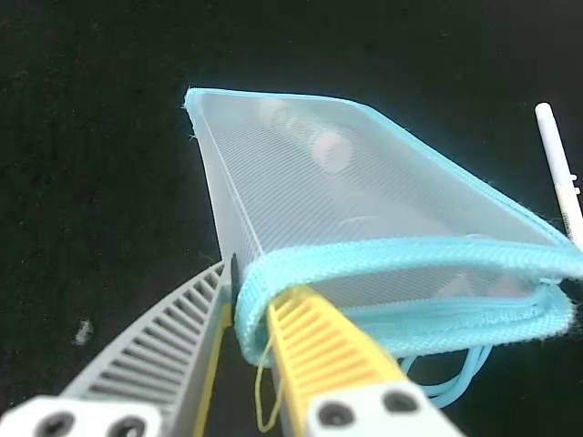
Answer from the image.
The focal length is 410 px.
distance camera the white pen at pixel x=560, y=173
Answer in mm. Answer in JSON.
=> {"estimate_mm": 332}
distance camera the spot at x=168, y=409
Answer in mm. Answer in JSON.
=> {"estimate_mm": 81}
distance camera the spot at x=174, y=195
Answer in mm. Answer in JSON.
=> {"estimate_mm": 311}
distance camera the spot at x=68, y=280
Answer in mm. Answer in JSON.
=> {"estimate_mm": 275}
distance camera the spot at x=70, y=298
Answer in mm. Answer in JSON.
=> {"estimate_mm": 270}
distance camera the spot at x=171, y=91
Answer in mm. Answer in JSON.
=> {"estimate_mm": 364}
